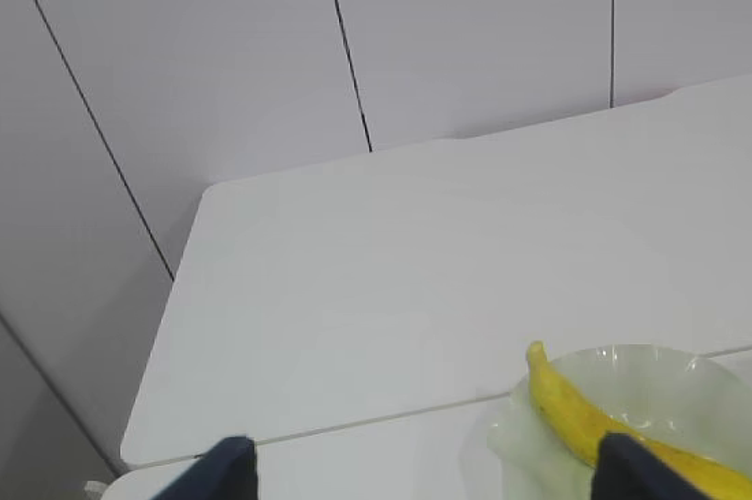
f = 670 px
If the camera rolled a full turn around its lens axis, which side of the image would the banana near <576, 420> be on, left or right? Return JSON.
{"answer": "right"}
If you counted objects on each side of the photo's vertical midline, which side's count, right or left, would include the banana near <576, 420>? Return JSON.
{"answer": "right"}
